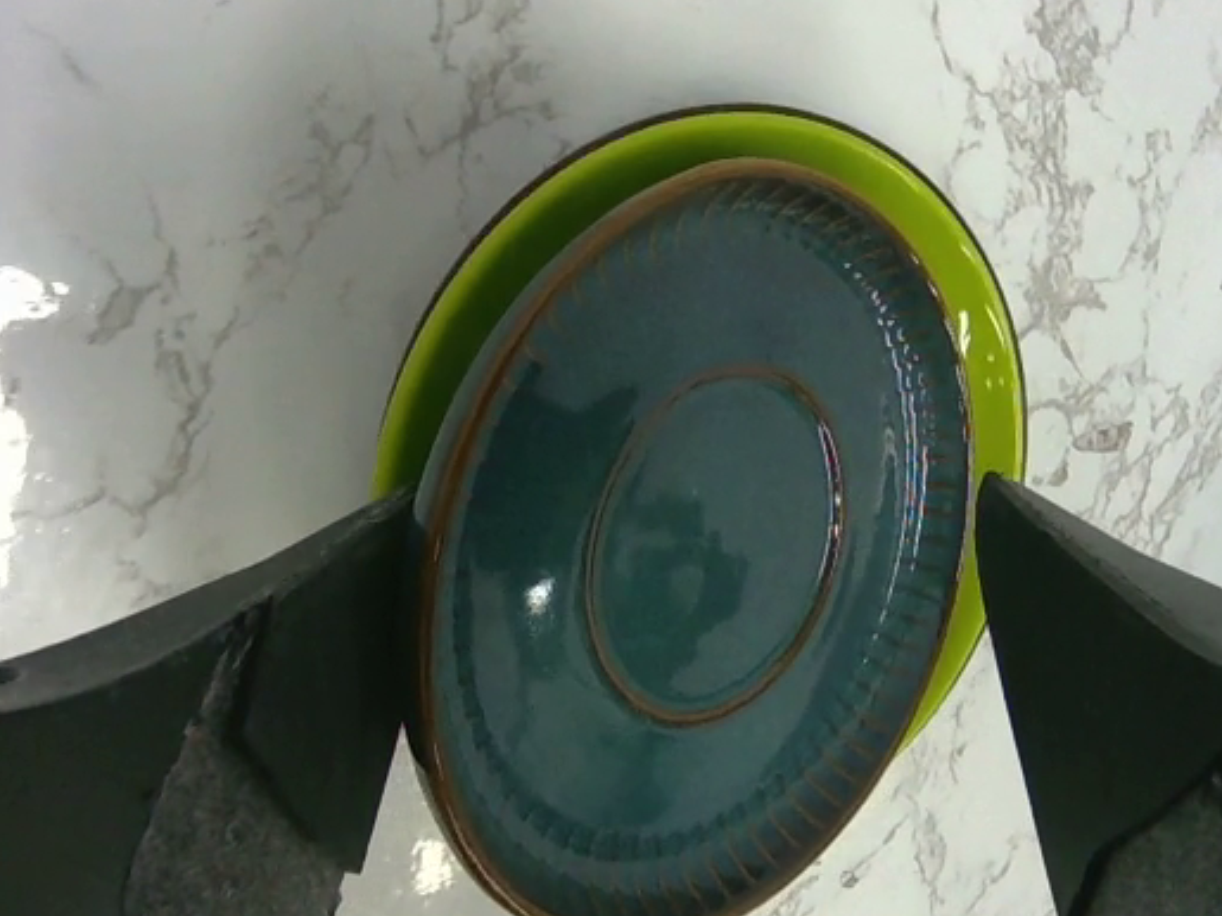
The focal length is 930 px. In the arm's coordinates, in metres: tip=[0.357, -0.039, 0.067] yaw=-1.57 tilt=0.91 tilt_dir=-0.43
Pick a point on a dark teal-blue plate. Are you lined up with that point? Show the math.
Dark teal-blue plate: pixel (701, 577)
Where the gripper would land if lowered straight down: (664, 492)
Offset right in the picture ≈ 0.009 m
Offset up in the picture ≈ -0.017 m
Picture right, in the arm's axes = (cos(yaw), sin(yaw)) = (cos(-1.57), sin(-1.57)) = (0.001, -1.000)
Picture up, in the arm's axes = (-sin(yaw), cos(yaw)) = (1.000, 0.001)
Move = offset right · picture right + offset up · picture up = 0.009 · (0.001, -1.000) + (-0.017) · (1.000, 0.001) = (-0.017, -0.009) m
Goal = tip + move = (0.357, -0.039) + (-0.017, -0.009) = (0.340, -0.048) m
Distance to move = √((-0.017)² + (-0.009)²) = 0.019 m
Lined up (within 0.02 m)? 0.019 < 0.02, so yes
